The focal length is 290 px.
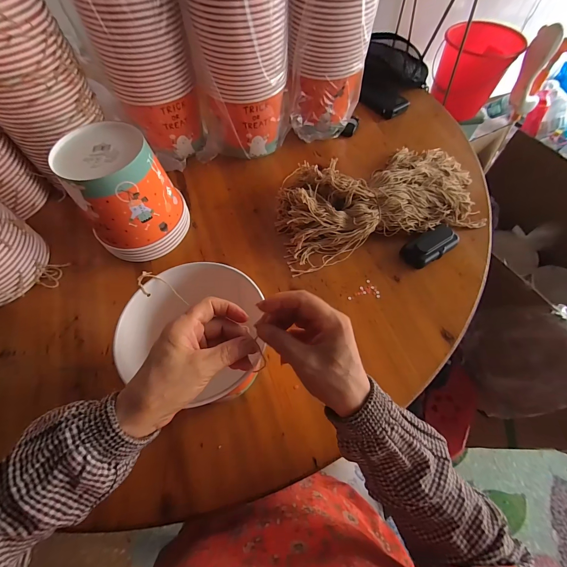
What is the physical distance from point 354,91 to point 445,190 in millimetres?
303

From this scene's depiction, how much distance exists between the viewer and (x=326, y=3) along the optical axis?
0.462 metres

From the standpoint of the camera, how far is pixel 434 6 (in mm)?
1163

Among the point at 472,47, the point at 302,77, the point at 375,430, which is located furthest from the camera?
the point at 472,47

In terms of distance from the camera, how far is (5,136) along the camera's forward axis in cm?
49.6

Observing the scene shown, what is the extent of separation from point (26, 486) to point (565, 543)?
143.2 cm

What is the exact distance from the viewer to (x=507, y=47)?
3.923 ft

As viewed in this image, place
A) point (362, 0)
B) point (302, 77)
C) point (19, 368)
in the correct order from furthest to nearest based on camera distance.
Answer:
point (302, 77) > point (362, 0) > point (19, 368)

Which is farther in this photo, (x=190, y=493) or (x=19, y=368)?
(x=19, y=368)

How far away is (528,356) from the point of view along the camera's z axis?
0.589 m

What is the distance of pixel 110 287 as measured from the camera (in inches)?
19.28

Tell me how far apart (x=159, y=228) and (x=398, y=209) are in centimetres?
41.5

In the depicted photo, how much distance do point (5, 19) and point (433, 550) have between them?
2.585 feet

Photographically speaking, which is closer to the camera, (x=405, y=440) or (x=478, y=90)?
(x=405, y=440)

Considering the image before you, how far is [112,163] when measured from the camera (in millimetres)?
409

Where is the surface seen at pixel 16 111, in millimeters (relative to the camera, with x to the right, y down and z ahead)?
(-419, -270, 448)

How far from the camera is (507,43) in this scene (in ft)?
3.907

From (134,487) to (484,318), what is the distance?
73.4 cm

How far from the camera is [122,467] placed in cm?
22.8

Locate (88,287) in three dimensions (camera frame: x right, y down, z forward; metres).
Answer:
(-0.338, 0.007, 0.495)

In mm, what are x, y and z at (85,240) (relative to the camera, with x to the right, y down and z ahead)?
(-371, -80, 534)

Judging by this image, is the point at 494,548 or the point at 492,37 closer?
the point at 494,548

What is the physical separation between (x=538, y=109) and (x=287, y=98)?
1.853 meters
